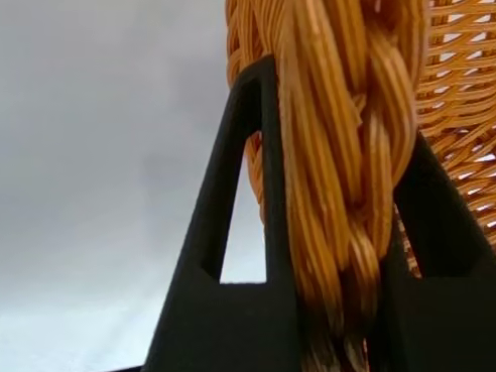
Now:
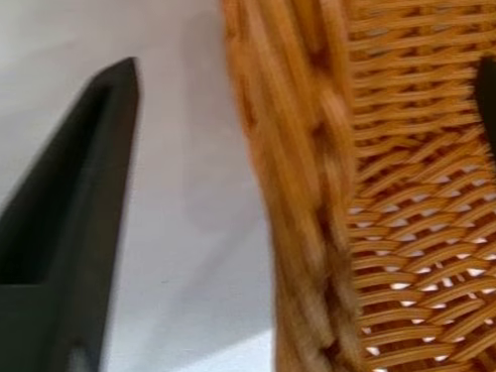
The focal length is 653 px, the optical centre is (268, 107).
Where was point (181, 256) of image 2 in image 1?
[160, 141]
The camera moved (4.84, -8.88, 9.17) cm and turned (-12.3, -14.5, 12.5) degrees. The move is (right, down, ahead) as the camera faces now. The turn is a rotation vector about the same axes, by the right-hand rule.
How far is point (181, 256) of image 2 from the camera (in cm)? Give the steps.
In image 1: (160, 141)
Lens distortion: small
With the camera's turn undone = (160, 141) rotated by (12.3, 14.5, -12.5) degrees = (320, 5)
Shift in y = 5 - 256 = -251 px
Pixels from centre = 5 - 107 = -102 px
Depth = (focal length × move down - pixels from centre × move ahead) / shift = (653 × (-8.88) - (-102) × 9.17) / (-251) = (-5798.64 - (-935.34)) / (-251) = -4863.3 / (-251) = 19.4 cm
